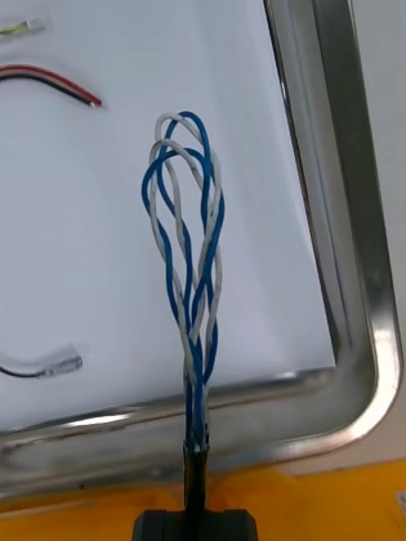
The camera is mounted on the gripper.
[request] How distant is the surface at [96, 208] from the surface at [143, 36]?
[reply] ~2.7 inches
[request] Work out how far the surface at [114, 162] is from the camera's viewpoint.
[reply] ~8.2 inches
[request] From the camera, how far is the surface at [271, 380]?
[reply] ~9.3 inches
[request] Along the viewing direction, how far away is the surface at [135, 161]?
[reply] ~8.1 inches
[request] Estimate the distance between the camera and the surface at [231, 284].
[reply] ~8.8 inches
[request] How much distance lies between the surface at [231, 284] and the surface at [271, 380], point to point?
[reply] ~2.0 inches
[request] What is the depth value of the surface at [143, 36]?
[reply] ~7.6 inches
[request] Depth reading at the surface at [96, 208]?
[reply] ~8.4 inches
